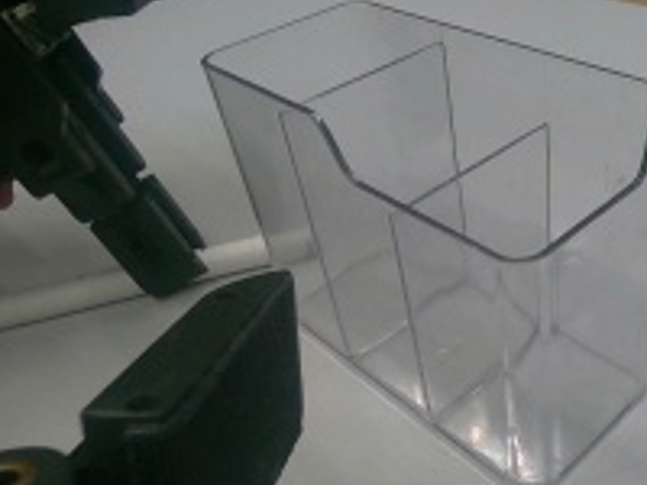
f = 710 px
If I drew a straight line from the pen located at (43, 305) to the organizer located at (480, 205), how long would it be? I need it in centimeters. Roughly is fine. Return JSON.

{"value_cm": 19}

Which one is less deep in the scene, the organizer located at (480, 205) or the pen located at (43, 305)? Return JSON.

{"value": "organizer"}

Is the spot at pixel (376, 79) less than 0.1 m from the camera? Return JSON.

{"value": false}

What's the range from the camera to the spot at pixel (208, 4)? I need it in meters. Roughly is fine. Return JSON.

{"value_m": 0.62}

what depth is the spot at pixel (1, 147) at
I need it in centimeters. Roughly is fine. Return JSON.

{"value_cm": 24}

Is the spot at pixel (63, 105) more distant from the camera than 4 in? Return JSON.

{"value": true}

